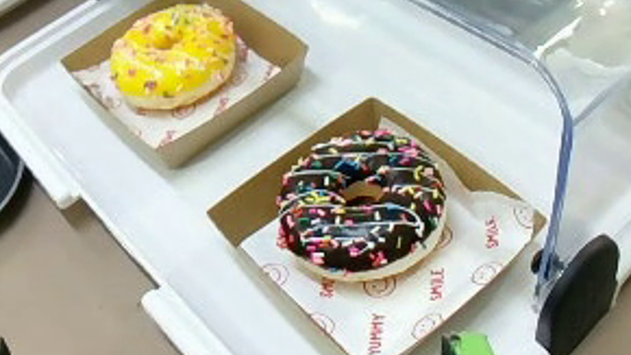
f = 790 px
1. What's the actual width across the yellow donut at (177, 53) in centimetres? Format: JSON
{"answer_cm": 8.5}
